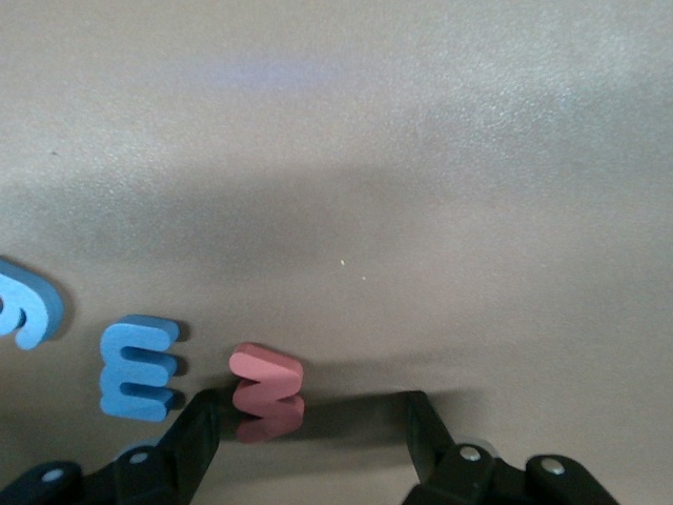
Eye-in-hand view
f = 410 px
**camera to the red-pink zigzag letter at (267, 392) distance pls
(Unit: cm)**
14.1 cm

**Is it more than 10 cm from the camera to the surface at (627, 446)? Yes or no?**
Yes

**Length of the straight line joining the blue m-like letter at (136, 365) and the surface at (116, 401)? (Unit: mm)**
17 mm

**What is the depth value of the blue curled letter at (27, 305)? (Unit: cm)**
13.6 cm

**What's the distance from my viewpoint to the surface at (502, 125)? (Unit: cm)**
12.5 cm

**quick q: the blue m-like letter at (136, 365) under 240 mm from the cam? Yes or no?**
Yes

